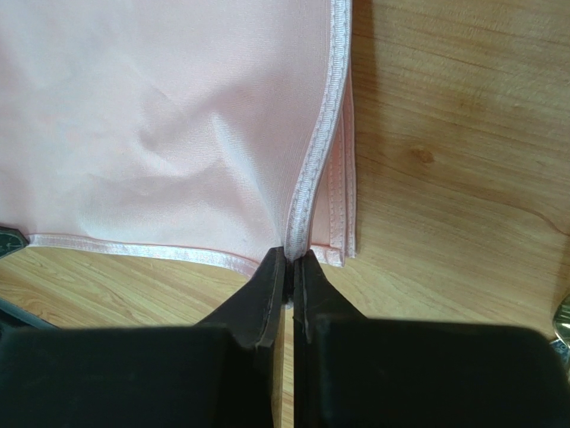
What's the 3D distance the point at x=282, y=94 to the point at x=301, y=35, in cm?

2.4cm

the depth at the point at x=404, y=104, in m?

0.142m

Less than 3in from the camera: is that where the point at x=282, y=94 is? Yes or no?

No

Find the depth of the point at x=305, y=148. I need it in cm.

16.4cm

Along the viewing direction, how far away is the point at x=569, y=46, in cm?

11.5cm

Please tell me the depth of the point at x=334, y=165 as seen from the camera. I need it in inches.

6.5in

